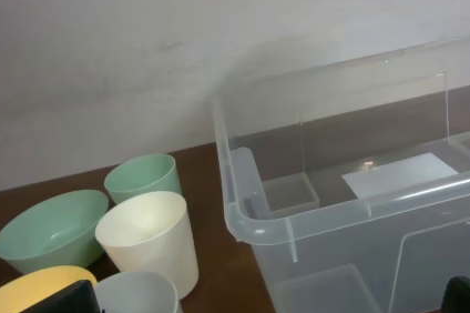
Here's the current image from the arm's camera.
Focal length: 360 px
Is the robot's gripper left of the container @ 415,173 in this frame?
(a) No
(b) Yes
Answer: (b)
Keeping the container @ 415,173 where it is, which way must the green bowl @ 46,240 be moved to reach it, right or left?
(a) left
(b) right
Answer: (b)
Given the container @ 415,173, is the yellow bowl @ 43,282 left or right of it in the image?
(a) left
(b) right
Answer: (a)
fingertips past the container @ 415,173 after moving the gripper 0.42 m forward?
(a) Yes
(b) No
Answer: (a)
To drag the green bowl @ 46,240 across to the container @ 415,173, does it go up or down in the image?
(a) down
(b) up
Answer: (b)
The container @ 415,173 won't move. To reach it, does the yellow bowl @ 43,282 go up or down in the image?
(a) up
(b) down
Answer: (a)
